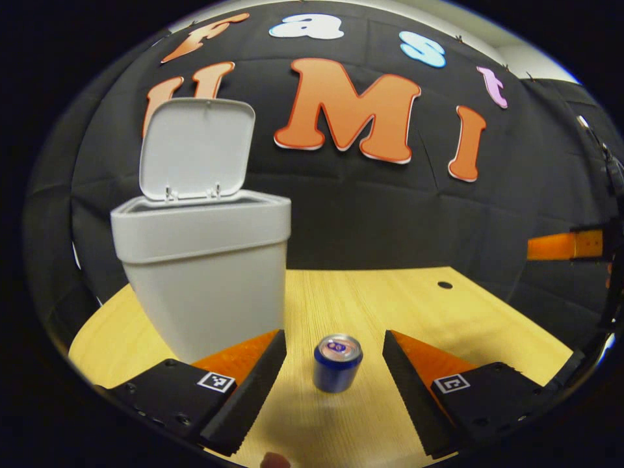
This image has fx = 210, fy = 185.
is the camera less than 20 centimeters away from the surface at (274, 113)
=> No
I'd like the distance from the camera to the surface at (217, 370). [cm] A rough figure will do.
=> 8
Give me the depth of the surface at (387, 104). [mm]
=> 421
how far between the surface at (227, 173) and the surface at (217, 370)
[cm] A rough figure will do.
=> 36
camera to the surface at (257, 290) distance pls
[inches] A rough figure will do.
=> 9
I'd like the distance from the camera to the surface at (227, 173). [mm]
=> 355
